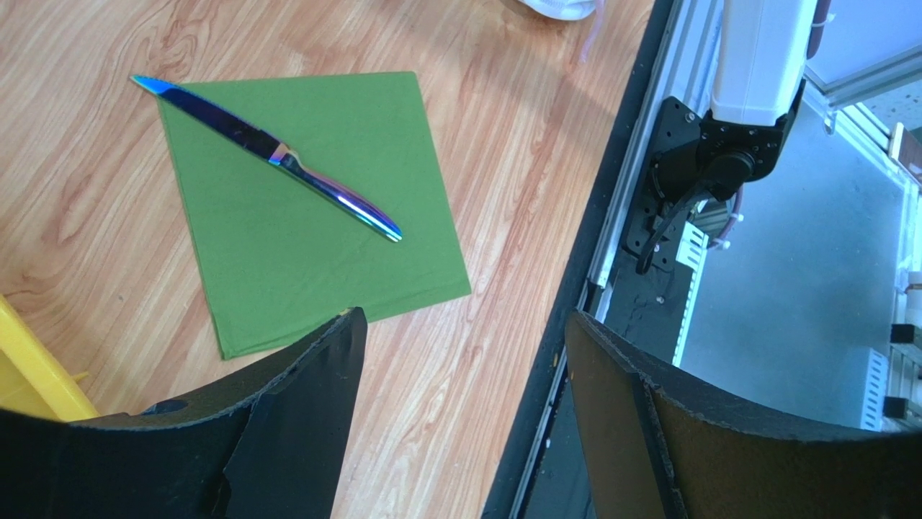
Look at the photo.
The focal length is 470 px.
Left or right: which way does the knife at (212, 116) travel to reach the yellow bin at (33, 366) in this shot? Left.
Is rightward gripper motion going to take it toward the thin green paper napkin at (296, 262)? (yes/no) No.
Would carrying the thin green paper napkin at (296, 262) to the yellow bin at (33, 366) move it farther from the camera or closer to the camera? Closer.
Would the fingertips undershoot the level of the knife at (212, 116) were the gripper moved 360 millimetres forward along its axis? (yes/no) No.
To place the yellow bin at (33, 366) at the knife at (212, 116), would a person move it down or up in the picture? Up.
